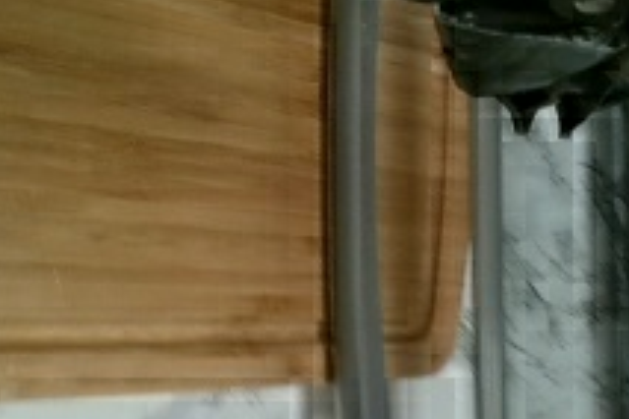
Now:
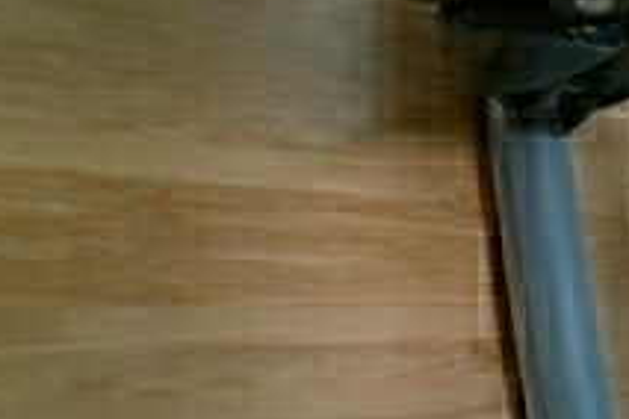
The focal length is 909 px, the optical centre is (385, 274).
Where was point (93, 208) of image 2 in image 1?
[104, 147]
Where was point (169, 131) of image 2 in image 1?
[147, 108]
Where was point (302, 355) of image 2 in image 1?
[208, 234]
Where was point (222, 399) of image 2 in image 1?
[163, 251]
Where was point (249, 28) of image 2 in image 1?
[196, 50]
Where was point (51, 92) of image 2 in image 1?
[87, 85]
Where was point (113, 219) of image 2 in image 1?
[114, 153]
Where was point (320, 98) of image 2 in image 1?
[233, 92]
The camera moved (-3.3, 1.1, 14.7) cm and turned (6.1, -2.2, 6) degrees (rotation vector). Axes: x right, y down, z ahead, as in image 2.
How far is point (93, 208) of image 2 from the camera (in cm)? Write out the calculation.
Match in image 1: (104, 147)
Lens distortion: small
Without the rotation = (104, 147) rotated by (-6.1, 2.2, -6) degrees = (137, 273)
Parallax in y = 273 - 208 = 65 px
Pixels from centre = 273 - 274 = -1 px
Depth = (focal length * move down - pixels from centre * move ahead) / parallax = (909 * 1.1 - (-1) * 14.7) / 65 = (999.9 - (-14.7)) / 65 = 1014.6 / 65 = 15.6 cm
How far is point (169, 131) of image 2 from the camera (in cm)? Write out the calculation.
Match in image 1: (147, 108)
Lens distortion: small
Without the rotation = (147, 108) rotated by (-6.1, 2.2, -6) degrees = (176, 231)
Parallax in y = 231 - 131 = 100 px
Pixels from centre = 231 - 274 = -43 px
Depth = (focal length * move down - pixels from centre * move ahead) / parallax = (909 * 1.1 - (-43) * 14.7) / 100 = (999.9 - (-632.1)) / 100 = 1632 / 100 = 16.3 cm
